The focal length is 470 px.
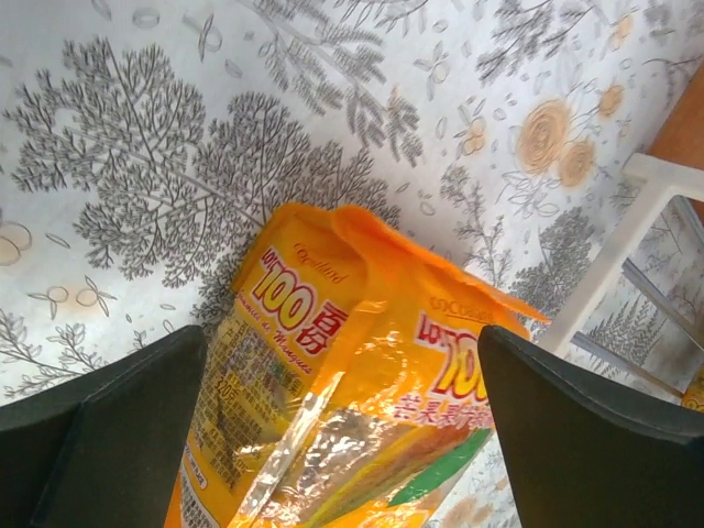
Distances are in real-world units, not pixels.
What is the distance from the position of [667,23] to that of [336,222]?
245 millimetres

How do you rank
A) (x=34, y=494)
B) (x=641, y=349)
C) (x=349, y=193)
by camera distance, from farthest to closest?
(x=641, y=349)
(x=349, y=193)
(x=34, y=494)

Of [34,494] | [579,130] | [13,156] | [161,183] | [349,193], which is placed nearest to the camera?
[34,494]

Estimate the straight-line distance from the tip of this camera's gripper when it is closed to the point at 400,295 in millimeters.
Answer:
21

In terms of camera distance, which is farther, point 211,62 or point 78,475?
point 211,62

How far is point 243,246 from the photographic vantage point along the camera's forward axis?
18.7cm

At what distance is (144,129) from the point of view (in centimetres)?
15.1

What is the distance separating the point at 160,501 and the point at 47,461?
0.05 m

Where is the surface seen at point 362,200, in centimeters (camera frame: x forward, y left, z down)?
(20.8, -0.5, -2.8)

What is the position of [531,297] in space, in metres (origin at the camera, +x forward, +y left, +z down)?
(0.316, -0.120, 0.023)

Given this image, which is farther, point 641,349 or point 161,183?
point 641,349

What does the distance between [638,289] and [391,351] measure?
0.34 meters

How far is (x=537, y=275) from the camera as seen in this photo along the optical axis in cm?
30.8

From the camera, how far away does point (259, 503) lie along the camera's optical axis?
6.03 inches

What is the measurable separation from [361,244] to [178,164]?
0.07m

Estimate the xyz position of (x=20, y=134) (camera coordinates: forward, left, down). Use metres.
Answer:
(0.134, 0.095, -0.037)

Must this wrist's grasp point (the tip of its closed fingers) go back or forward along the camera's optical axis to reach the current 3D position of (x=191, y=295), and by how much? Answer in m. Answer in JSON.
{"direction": "forward", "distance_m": 0.035}

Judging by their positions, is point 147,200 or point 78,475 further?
point 147,200

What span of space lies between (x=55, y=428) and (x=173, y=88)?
114 millimetres

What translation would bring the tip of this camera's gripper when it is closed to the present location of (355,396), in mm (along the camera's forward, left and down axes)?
(1, -4, 22)

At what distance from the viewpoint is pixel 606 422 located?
0.08 meters

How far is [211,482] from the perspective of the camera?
0.523ft

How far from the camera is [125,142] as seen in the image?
5.88 inches

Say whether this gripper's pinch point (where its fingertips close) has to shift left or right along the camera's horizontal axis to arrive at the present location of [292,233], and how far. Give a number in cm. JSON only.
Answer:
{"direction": "left", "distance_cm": 2.0}

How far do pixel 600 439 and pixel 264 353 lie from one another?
10.9 centimetres

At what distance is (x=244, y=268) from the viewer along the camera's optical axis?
0.611ft

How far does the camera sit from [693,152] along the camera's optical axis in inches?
11.49
